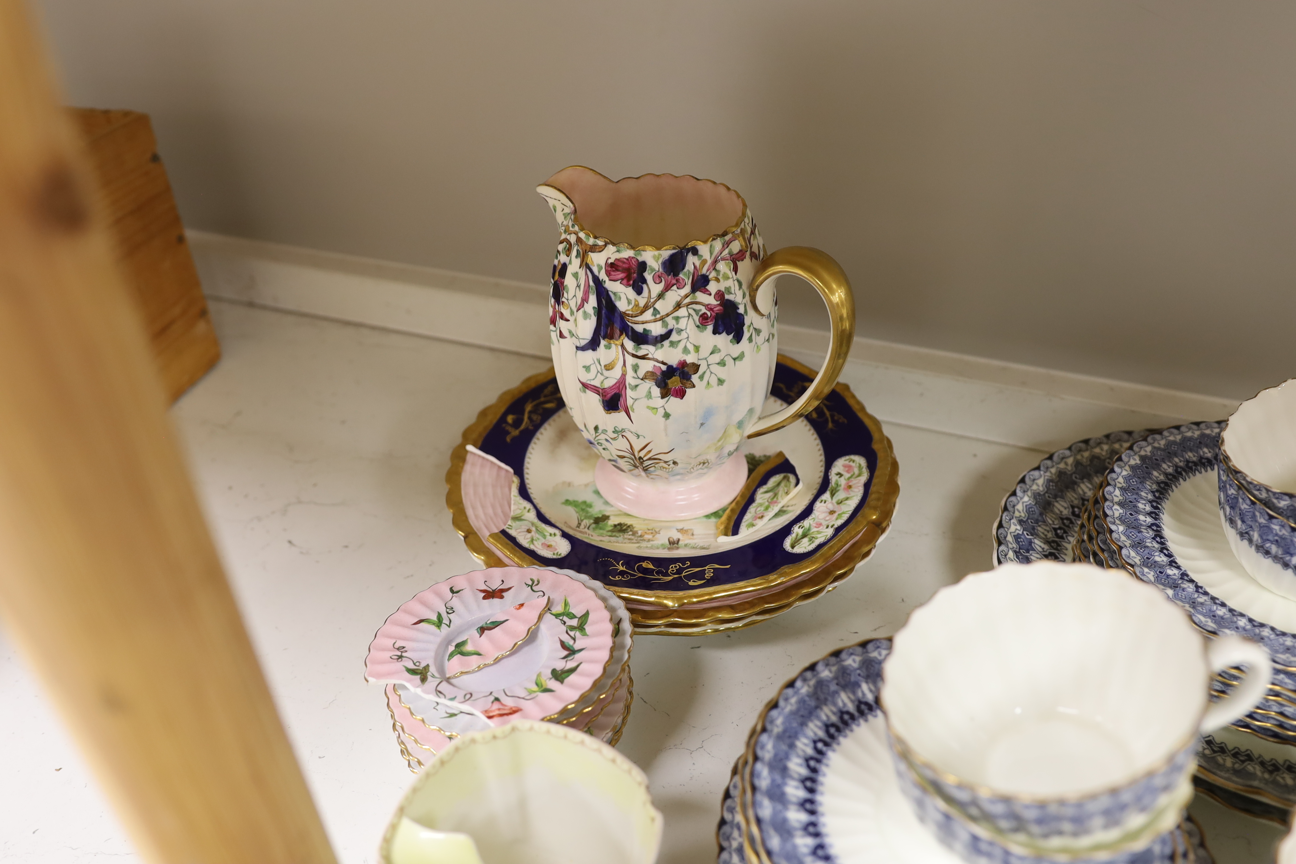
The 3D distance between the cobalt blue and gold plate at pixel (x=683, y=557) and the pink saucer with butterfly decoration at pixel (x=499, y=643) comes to 11.1 centimetres.
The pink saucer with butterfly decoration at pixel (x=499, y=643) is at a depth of 56.9 centimetres.
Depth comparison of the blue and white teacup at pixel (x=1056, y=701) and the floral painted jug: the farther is the floral painted jug.
